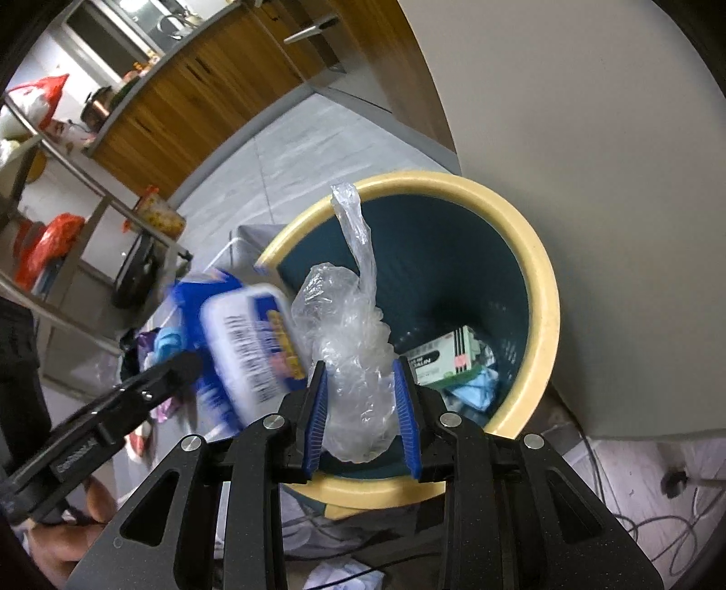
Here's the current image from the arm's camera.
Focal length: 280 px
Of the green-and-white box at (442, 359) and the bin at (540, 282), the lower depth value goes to the bin.
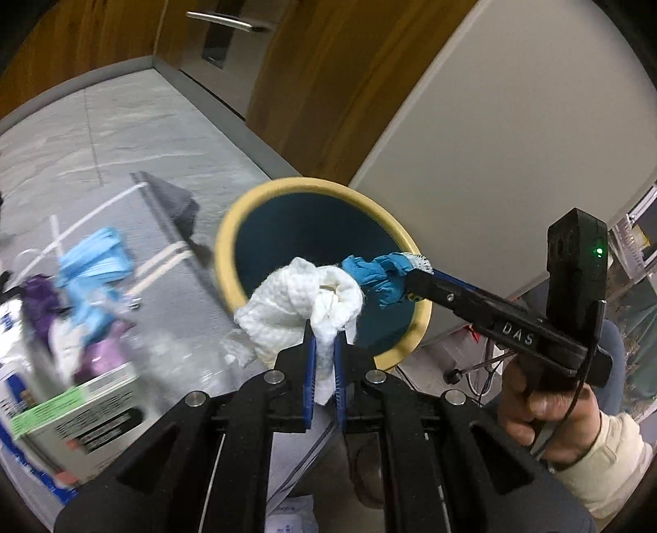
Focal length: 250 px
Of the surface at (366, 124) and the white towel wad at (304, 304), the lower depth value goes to the white towel wad at (304, 304).
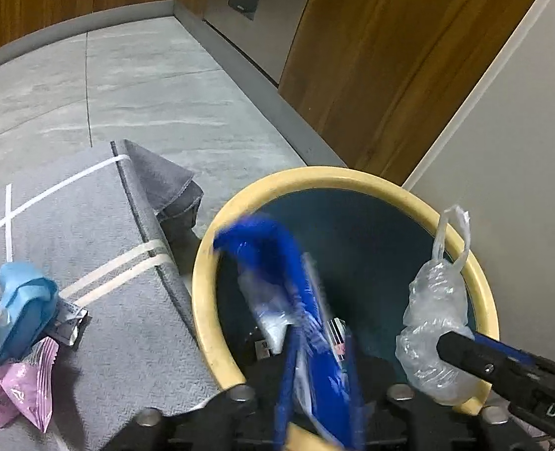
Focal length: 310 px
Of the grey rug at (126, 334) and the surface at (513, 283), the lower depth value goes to the grey rug at (126, 334).
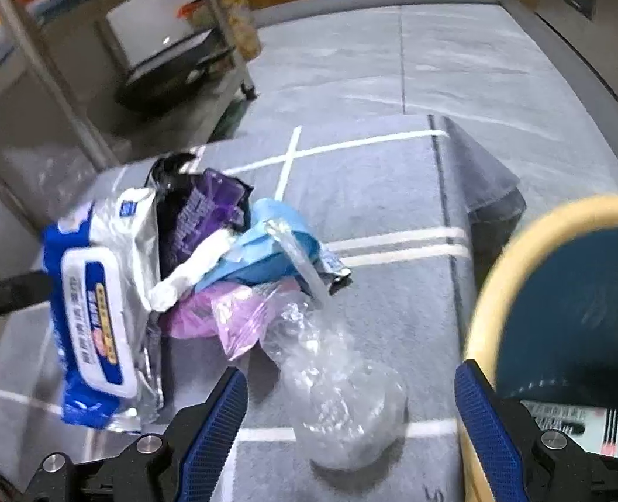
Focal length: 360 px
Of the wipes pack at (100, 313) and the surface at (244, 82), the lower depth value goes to the wipes pack at (100, 313).
